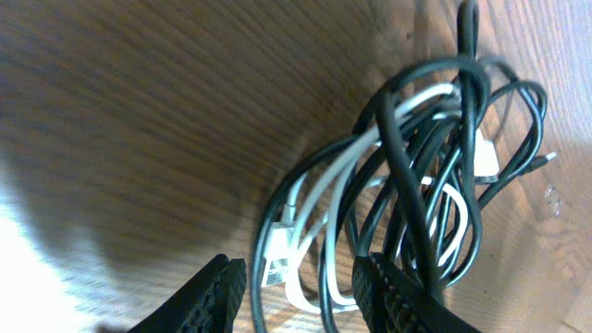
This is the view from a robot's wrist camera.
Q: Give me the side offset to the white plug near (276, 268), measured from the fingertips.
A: 0.008 m left
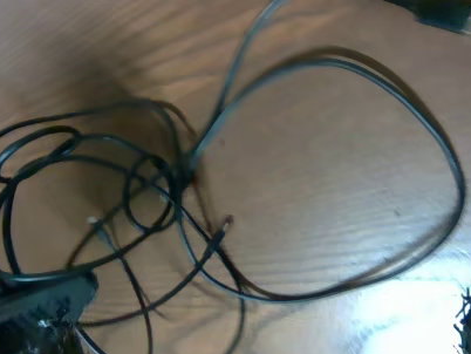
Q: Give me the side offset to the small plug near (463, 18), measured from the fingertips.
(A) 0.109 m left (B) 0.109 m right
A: B
